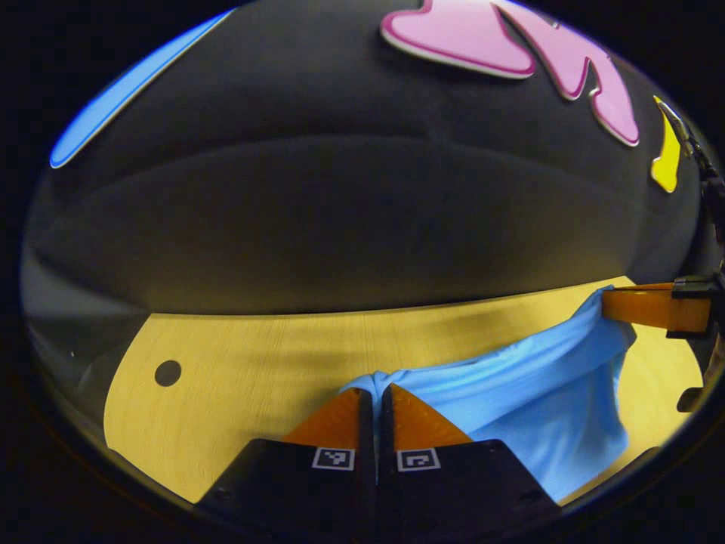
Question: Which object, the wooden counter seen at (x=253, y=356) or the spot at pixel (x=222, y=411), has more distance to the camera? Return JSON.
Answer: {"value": "wooden counter seen at (x=253, y=356)"}

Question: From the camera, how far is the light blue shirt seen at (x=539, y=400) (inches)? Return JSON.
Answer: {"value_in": 6}

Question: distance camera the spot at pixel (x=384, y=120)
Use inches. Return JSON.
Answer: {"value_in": 5}

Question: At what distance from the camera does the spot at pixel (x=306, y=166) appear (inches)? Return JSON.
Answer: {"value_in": 6}

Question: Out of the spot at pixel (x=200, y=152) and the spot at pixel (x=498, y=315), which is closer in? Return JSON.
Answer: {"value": "spot at pixel (x=200, y=152)"}

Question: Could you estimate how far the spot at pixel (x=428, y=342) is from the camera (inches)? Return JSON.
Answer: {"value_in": 10}

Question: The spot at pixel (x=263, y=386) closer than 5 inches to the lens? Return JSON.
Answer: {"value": false}

